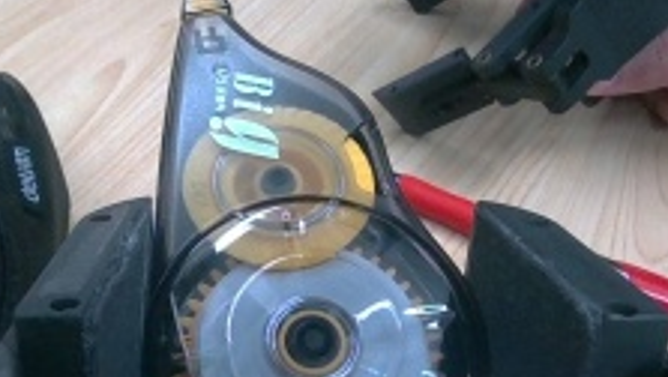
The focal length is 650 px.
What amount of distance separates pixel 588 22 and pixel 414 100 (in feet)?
0.209

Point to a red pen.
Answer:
(663, 300)

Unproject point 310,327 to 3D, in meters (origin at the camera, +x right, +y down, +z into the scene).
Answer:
(-0.004, 0.019, 0.089)

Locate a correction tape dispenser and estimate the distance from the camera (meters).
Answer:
(298, 306), 0.089 meters

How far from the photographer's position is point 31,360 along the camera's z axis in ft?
0.219

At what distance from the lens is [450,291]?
0.311 ft

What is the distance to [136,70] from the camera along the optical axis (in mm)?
285

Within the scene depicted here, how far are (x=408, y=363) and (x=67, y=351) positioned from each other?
4.6cm

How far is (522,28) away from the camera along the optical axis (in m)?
0.226

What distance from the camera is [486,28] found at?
31.8cm

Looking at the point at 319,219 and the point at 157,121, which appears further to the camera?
the point at 157,121

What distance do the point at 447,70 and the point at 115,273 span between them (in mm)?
182

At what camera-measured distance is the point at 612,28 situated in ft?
0.708

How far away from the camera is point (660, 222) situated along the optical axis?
0.250 metres

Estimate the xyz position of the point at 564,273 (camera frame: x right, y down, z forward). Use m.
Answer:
(0.028, 0.011, 0.083)

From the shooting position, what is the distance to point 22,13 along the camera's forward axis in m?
0.308

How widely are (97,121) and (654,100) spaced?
226mm

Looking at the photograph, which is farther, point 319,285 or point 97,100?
point 97,100

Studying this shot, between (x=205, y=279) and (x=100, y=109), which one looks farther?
(x=100, y=109)
